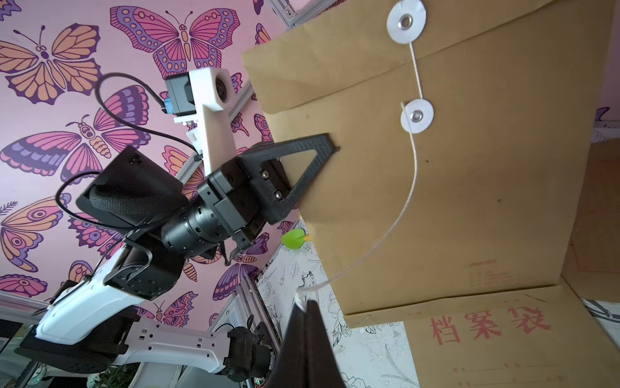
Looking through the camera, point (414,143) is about 17.2 cm away.
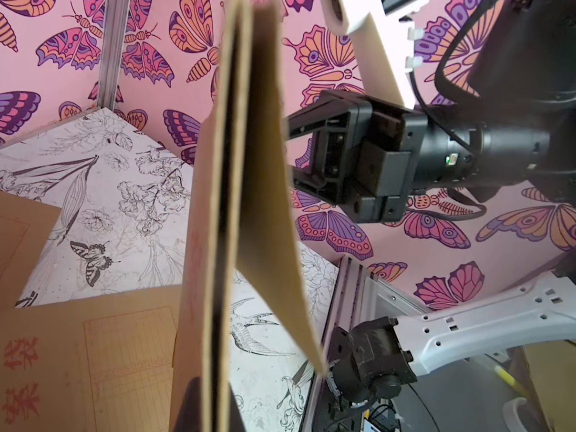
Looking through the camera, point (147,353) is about 44.0 cm away.
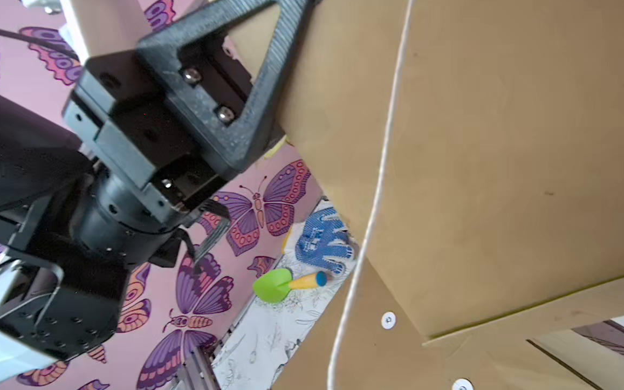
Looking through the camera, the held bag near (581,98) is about 13.4 cm away.
